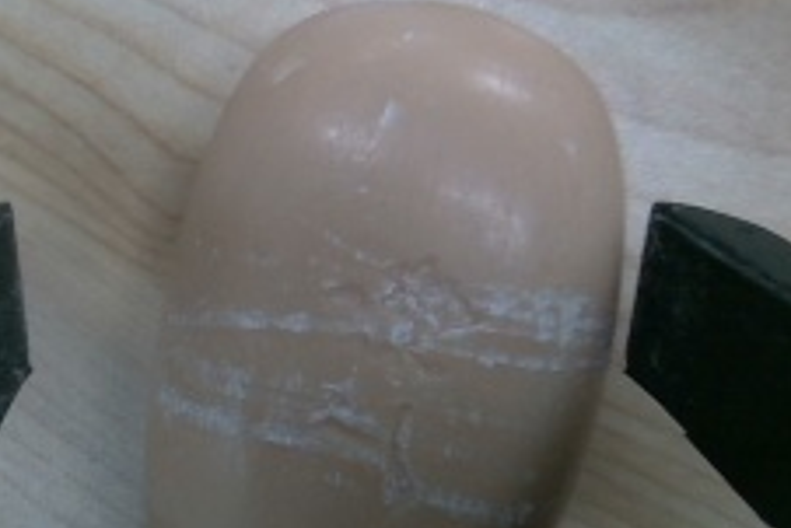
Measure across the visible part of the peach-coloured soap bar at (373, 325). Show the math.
Physical span ≈ 4.8 cm
Edges: (169, 300), (607, 355)
Apparent span = √((607 - 169)² + (355 - 300)²) = 441 px
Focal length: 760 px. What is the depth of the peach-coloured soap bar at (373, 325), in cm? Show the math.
Distance from the camera = focal length · physical span / apparent span = 760 · 4.8 / 441 = 8.3 cm
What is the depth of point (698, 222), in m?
0.084
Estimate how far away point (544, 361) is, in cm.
7.9
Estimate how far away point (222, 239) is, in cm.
8.1
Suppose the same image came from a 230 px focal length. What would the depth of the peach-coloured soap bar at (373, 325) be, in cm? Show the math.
Distance from the camera = focal length · physical span / apparent span = 230 · 4.8 / 441 = 2.5 cm
